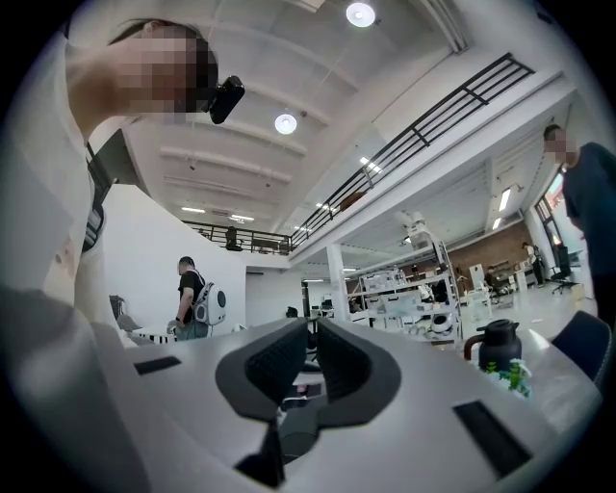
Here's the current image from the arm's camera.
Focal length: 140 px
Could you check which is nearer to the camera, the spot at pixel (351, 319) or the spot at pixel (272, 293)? spot at pixel (351, 319)
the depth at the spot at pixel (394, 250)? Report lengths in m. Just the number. 5.36
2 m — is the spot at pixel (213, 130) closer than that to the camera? no
